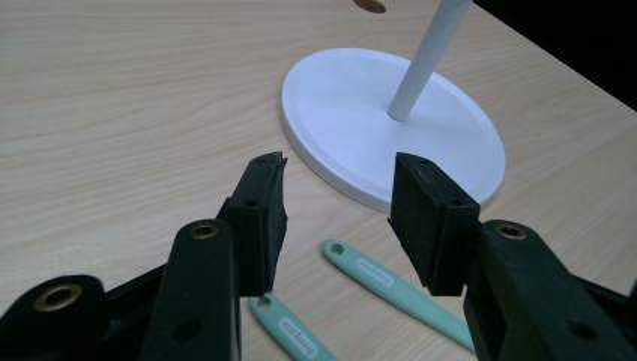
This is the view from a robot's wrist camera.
<question>The point at (x=326, y=62) is how far from the camera? Use inches.</question>
<answer>12.6 inches.</answer>
<question>How far is the point at (x=281, y=288) beyond the point at (x=493, y=235) as seen from the camera? Use inches.</question>
<answer>4.4 inches.</answer>
<question>Checking: how far is the point at (x=152, y=24) from my camera right now? Use inches.</question>
<answer>12.3 inches.</answer>
